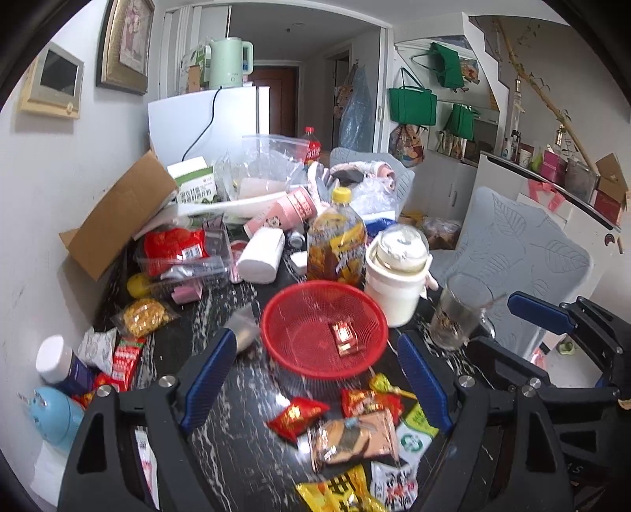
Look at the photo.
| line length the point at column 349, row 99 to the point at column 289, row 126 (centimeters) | 179.4 |
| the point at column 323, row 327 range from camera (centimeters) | 39.5 |
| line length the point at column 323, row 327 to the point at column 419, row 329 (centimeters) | 17.3 |
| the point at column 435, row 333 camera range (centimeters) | 35.7 |
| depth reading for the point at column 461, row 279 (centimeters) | 34.5 |
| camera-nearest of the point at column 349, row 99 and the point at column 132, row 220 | point at column 132, row 220 |
